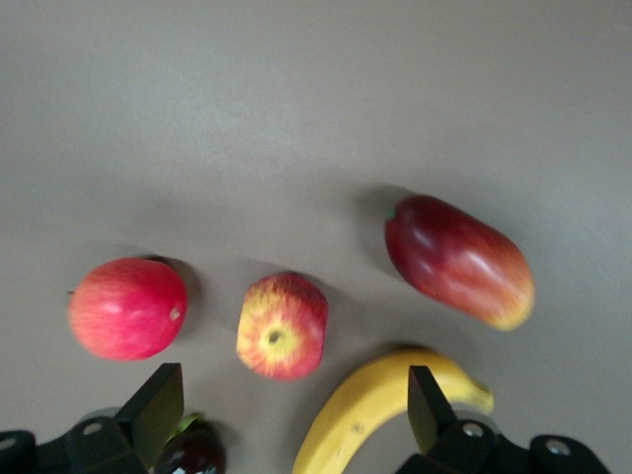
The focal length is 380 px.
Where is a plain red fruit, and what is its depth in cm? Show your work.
Position in the image: (126, 307)
Endpoints: (128, 258), (128, 360)
Size in the image = 360 - 258 = 102 px
True size ≈ 7.4 cm
Depth = focal length * true size / size in the image = 380 * 7.4 / 102 = 27.6 cm
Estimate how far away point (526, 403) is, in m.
0.328
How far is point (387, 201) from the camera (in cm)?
30.1
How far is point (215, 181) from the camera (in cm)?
30.5
